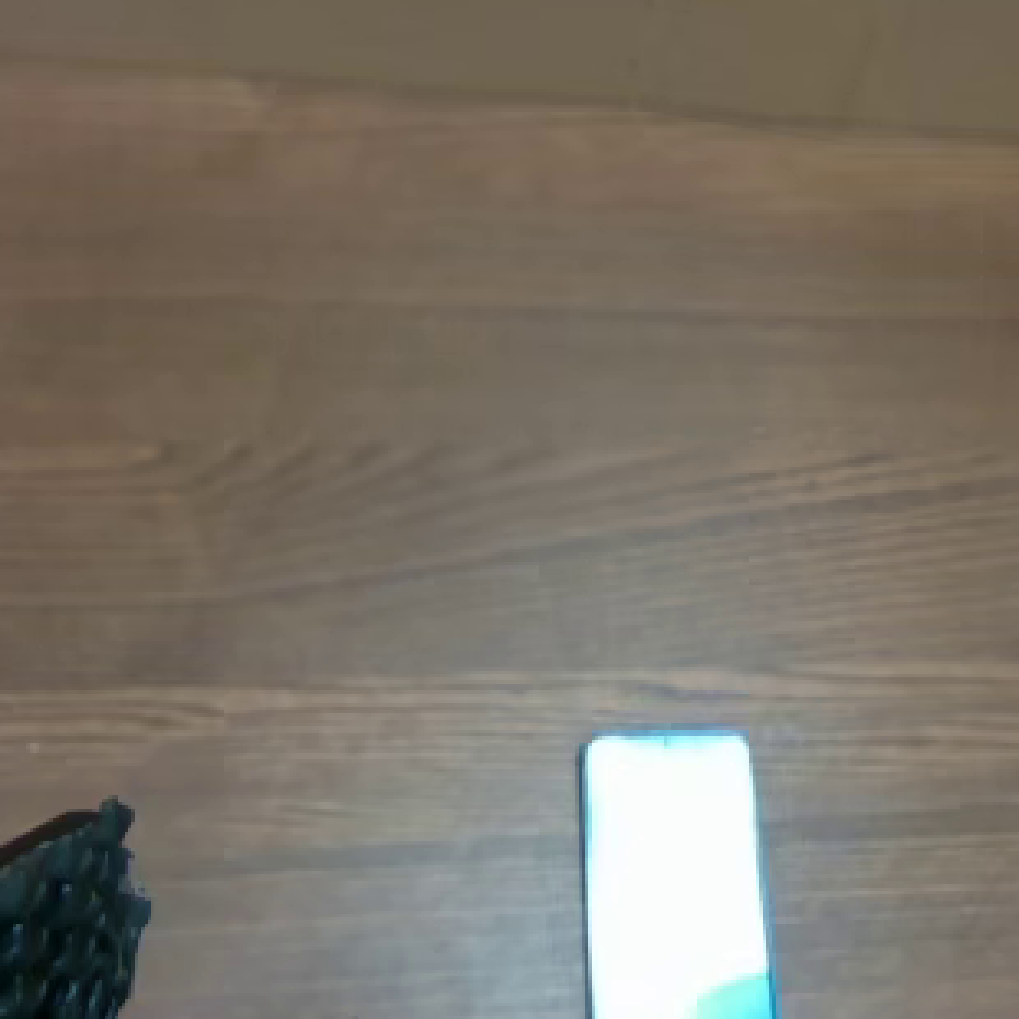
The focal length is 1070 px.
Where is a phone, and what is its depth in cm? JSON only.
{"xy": [678, 889], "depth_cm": 44.8}
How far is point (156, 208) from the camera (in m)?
0.571
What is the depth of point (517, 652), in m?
0.491
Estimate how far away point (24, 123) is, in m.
0.582
